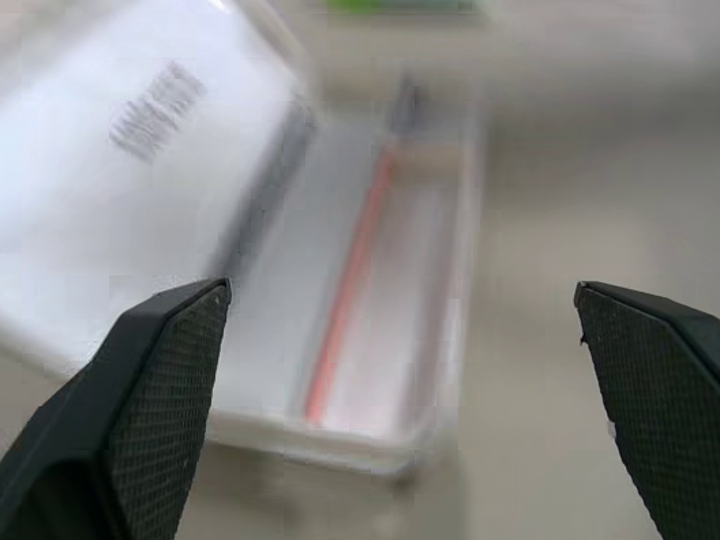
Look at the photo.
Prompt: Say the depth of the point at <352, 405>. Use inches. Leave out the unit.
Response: 6.4

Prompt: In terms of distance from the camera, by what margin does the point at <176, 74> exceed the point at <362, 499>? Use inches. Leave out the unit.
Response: 1.8

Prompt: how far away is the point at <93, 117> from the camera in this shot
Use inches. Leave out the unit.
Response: 6.4

